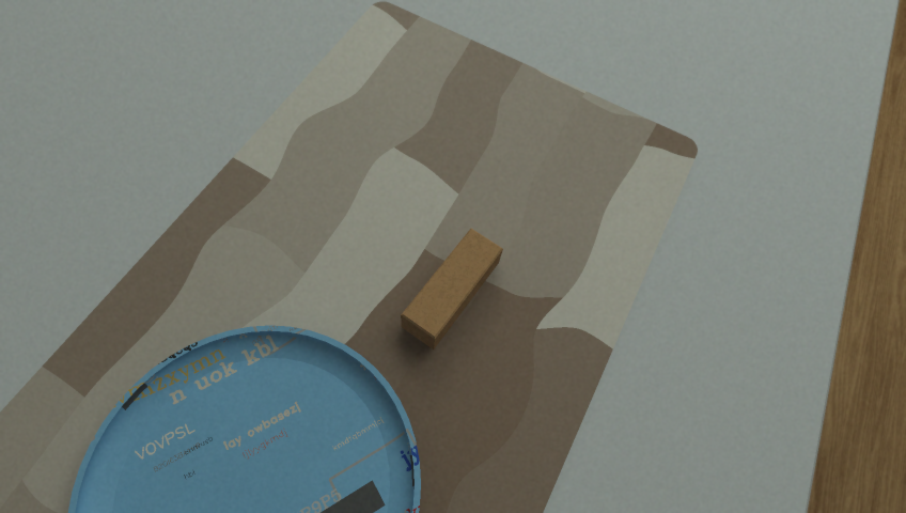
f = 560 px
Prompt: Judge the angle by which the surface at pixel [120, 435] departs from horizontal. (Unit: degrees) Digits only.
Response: 26

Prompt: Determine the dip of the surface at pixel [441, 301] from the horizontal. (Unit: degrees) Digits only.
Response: 0

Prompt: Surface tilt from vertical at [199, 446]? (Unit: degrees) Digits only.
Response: 90

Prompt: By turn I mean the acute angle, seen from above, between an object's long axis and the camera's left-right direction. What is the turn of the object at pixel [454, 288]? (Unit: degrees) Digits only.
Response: 55

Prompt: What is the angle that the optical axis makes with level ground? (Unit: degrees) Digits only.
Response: 64

